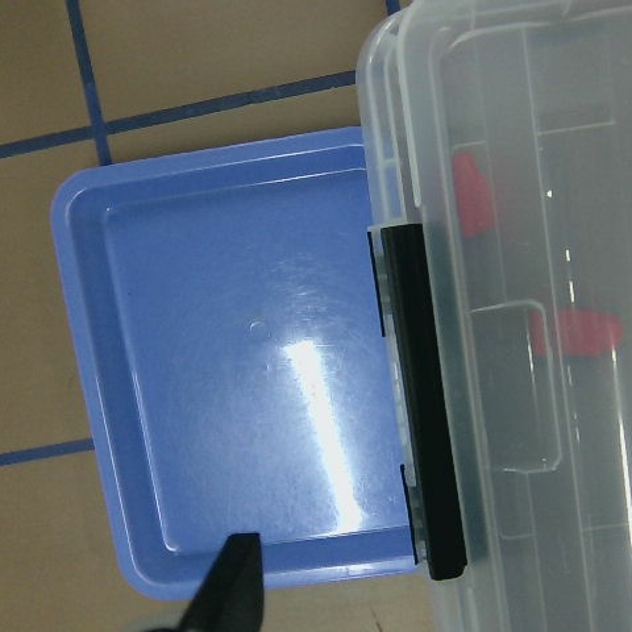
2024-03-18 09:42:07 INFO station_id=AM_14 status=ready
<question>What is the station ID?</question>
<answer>The station ID is AM_14.</answer>
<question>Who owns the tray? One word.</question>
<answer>Unknown</answer>
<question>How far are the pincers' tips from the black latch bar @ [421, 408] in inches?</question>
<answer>Roughly 5.6 in.</answer>
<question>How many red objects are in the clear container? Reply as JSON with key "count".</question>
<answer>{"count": 2}</answer>
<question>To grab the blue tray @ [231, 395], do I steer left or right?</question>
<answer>Left.</answer>
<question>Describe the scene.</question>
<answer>An empty, shallow blue tray sits on a tan surface marked with dark blue lines. A clear plastic container with a black latch overlaps its right side, with red shapes visible through the plastic. A dark, blurry shape, probably part of the gripper, pokes in at the bottom edge.</answer>
